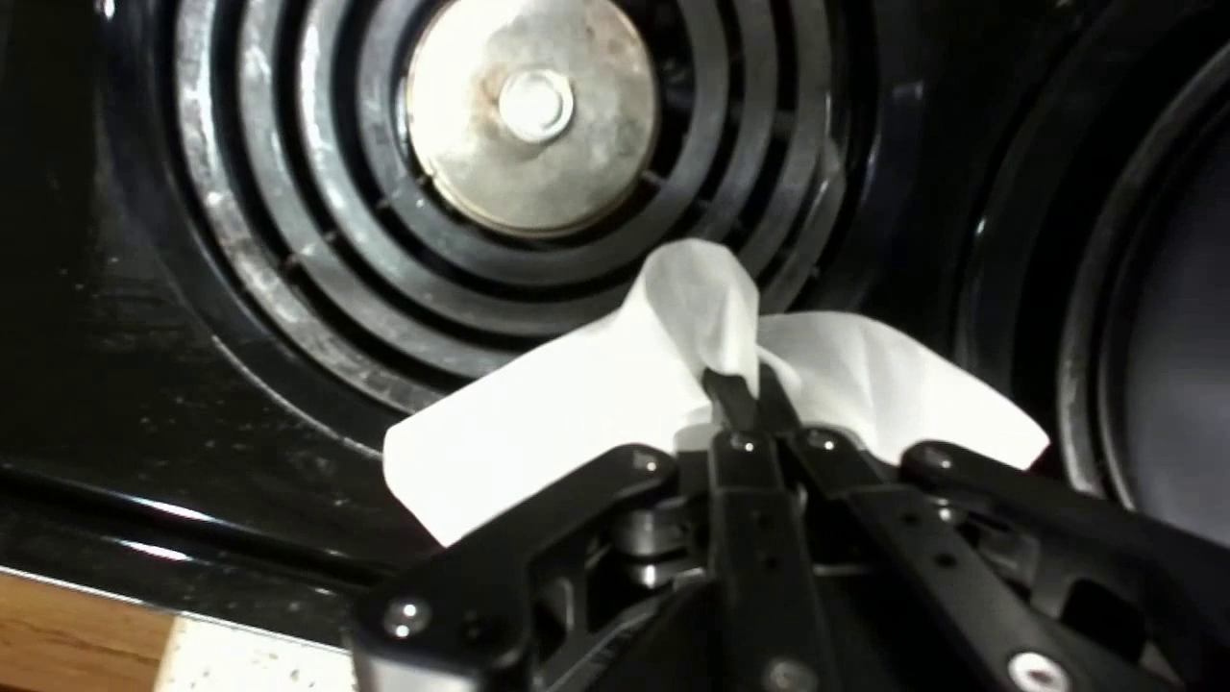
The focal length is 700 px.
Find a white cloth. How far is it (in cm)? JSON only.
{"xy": [538, 433], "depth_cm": 17.0}
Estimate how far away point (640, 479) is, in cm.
11.5
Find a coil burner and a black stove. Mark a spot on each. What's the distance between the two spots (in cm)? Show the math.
Coil burner: at (519, 211), depth ≈ 15.9 cm
Black stove: at (78, 404), depth ≈ 16.6 cm
Difference across the image ≈ 11.3 cm
Depth difference = 16.6 - 15.9 = 0.7 cm
Total distance = √(difference across the image² + depth difference²) = √(11.3² + 0.7²) = 11.3 cm
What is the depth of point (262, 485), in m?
0.174
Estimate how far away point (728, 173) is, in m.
0.162
